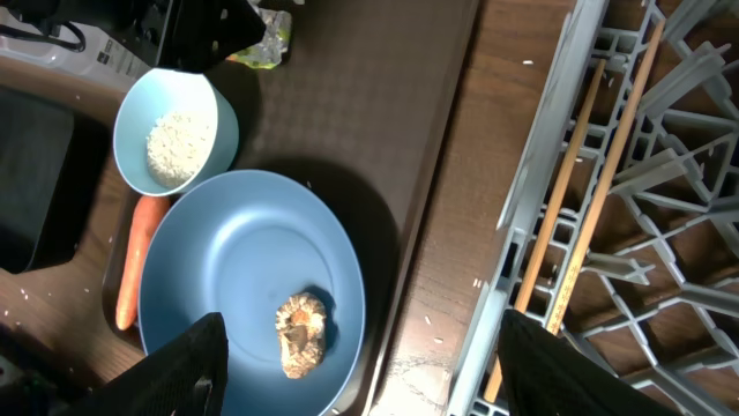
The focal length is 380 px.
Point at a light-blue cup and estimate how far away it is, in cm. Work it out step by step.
Pixel: (168, 91)
Edges: (114, 126), (237, 143)
Size in pixels = √((237 − 114)² + (143 − 126)²) = 124 px
Real size ≈ 11.7 cm
Distance from the camera = focal length × real size / size in pixels = 380 × 11.7 / 124 = 35.9 cm
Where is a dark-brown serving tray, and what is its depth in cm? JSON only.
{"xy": [342, 113], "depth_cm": 32.4}
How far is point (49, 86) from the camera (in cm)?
45.6
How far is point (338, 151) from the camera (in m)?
0.322
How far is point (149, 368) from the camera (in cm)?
7.0
